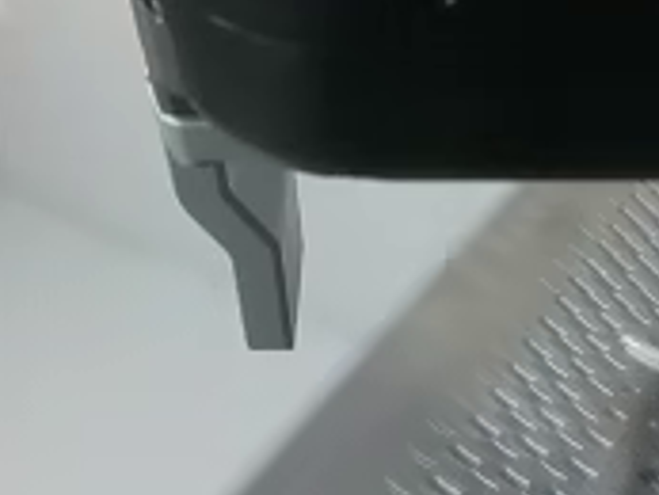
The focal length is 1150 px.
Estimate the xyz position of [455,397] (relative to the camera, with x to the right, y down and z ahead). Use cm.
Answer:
(5.1, 6.1, 46.4)

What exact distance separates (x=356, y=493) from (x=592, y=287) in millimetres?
184

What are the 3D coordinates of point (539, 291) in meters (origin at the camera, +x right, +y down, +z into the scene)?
(0.098, 0.020, 0.533)

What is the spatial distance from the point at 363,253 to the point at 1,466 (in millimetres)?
500

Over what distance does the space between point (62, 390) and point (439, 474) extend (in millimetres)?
1078

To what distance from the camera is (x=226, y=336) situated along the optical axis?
1547 millimetres

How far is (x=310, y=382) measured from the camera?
1484mm

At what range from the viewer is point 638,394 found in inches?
18.76

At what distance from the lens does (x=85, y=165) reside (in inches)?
65.77

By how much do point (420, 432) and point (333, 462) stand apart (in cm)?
3.9

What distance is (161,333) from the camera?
5.052 ft

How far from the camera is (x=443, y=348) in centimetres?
49.1

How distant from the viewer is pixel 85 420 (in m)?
1.394

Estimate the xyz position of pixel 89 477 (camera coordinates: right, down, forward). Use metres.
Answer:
(-0.268, 0.259, 1.321)

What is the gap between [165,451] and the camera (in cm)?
136.4

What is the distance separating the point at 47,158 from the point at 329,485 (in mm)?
1365

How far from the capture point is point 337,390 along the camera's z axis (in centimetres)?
46.1

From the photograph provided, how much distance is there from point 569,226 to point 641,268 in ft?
0.151
